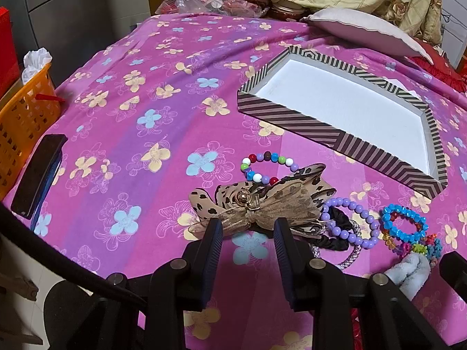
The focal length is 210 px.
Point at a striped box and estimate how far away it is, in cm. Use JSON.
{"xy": [261, 108], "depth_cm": 28.0}
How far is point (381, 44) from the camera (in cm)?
46.6
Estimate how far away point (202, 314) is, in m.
0.153
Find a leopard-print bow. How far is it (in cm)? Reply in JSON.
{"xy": [297, 197], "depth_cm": 16.3}
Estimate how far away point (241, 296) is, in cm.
16.6
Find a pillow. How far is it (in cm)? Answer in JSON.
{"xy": [364, 29], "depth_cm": 42.9}
